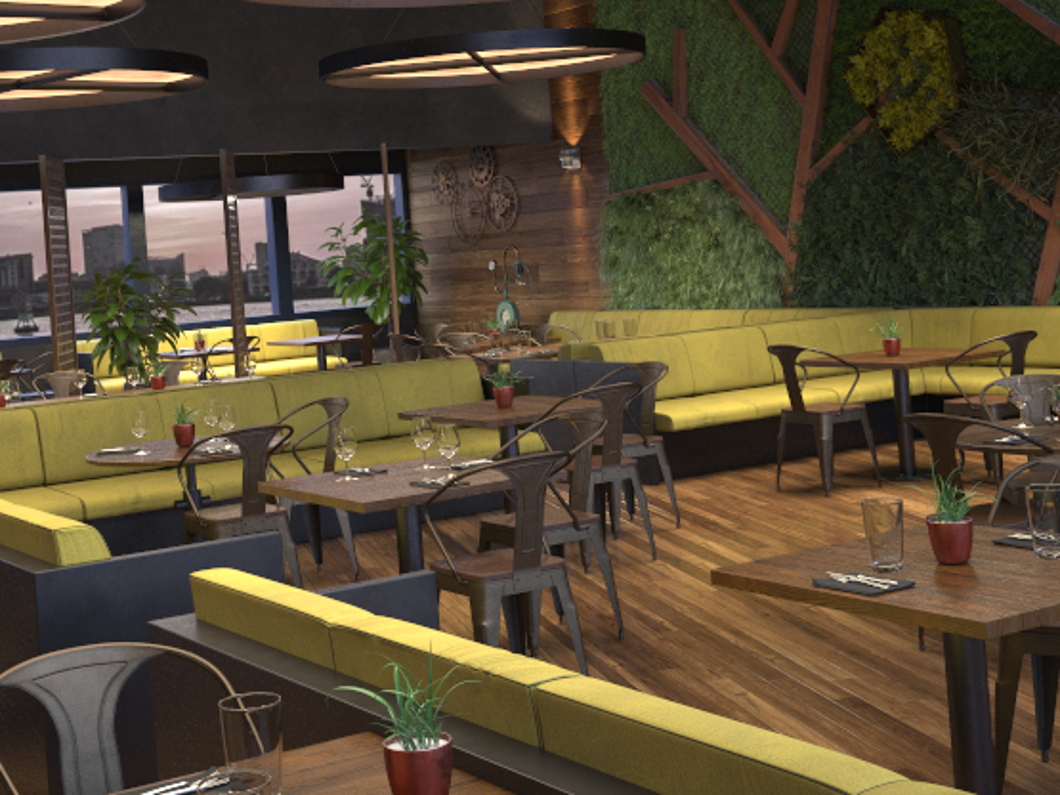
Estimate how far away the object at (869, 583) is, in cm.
414.8
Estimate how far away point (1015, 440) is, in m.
6.479
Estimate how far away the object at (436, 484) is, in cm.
643.5
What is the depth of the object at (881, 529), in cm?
427.5
